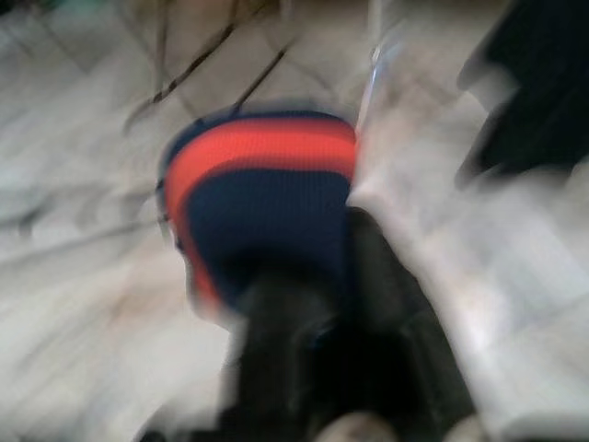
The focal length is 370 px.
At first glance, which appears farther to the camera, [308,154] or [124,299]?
[124,299]

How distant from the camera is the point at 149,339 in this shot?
870mm

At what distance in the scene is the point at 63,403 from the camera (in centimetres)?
81.8

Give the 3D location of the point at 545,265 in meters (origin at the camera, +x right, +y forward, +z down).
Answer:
(0.587, 0.865, 0.118)

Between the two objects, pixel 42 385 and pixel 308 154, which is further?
pixel 42 385

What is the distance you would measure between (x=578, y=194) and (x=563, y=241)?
0.523 feet

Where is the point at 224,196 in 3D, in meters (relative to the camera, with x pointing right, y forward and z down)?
(-0.013, 0.065, -0.003)

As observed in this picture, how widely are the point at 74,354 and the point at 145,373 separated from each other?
0.195m

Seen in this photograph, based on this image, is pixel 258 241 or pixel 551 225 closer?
pixel 258 241

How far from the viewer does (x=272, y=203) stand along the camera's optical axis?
64 millimetres

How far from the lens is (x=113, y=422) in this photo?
788mm

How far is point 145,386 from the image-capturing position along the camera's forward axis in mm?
816

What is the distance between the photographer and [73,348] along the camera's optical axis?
2.889 ft

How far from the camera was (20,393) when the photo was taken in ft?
2.751

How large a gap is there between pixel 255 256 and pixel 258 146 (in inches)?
0.77

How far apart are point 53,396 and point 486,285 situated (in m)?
1.016

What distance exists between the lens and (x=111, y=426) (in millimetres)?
784

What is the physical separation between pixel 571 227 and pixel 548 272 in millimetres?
141

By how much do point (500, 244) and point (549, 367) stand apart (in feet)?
0.927

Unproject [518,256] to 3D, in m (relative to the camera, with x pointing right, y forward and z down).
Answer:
(0.534, 0.881, 0.098)

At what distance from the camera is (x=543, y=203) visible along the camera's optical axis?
95.0 cm
